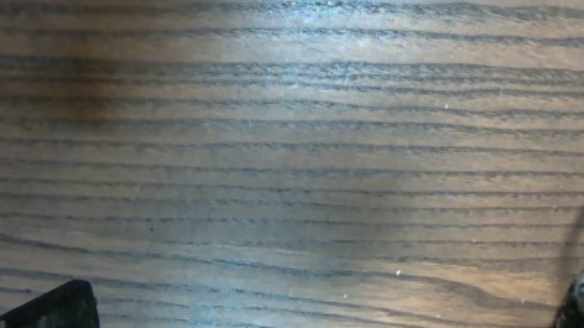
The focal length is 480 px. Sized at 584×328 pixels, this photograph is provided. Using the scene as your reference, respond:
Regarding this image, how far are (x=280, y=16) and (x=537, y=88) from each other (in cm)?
8.6

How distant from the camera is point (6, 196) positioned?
13.3cm

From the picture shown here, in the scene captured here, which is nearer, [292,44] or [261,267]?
[292,44]

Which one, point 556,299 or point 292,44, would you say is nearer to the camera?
point 292,44

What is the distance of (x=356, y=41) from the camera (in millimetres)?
133

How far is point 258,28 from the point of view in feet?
0.422

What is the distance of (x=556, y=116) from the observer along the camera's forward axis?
0.151m

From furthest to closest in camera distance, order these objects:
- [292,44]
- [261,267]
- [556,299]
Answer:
[556,299]
[261,267]
[292,44]

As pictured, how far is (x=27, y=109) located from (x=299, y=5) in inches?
2.97

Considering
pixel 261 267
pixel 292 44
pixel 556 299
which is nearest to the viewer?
pixel 292 44

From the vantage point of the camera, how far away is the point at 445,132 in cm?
14.7

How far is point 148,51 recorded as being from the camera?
0.415 ft

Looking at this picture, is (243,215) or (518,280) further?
(518,280)

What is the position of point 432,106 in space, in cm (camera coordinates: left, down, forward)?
(-4.4, -1.8, 14.3)

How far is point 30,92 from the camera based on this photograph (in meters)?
0.126

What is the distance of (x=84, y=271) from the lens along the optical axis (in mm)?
143

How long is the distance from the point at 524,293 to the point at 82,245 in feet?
0.499

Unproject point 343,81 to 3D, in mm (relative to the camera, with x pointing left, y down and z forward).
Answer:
(-15, -24, 137)

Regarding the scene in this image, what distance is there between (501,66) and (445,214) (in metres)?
0.051

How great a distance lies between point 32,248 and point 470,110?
0.441 feet

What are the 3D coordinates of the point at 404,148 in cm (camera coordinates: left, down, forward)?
(-3.5, -0.5, 14.6)

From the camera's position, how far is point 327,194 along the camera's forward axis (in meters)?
0.147

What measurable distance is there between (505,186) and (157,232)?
0.113 meters
